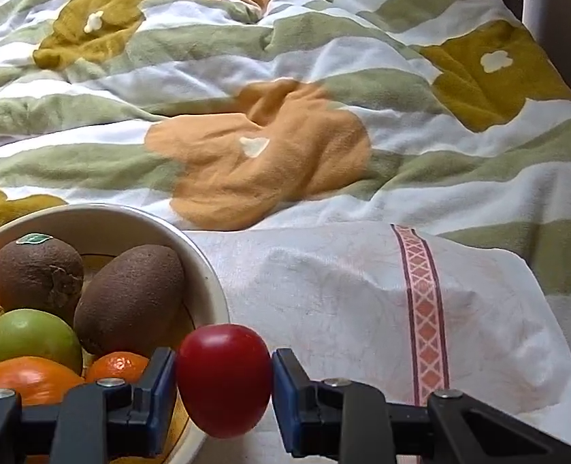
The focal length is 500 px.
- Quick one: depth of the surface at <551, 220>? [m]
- Around 0.461 m.
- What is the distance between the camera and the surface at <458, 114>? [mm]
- Its depth is about 625 mm.
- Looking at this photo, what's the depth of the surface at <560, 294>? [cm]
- The surface at <560, 294> sits about 42.6 cm away.
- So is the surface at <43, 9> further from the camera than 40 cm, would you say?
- Yes.
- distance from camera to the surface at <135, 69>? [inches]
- Somewhere near 29.0 in.
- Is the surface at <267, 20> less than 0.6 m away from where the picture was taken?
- No.
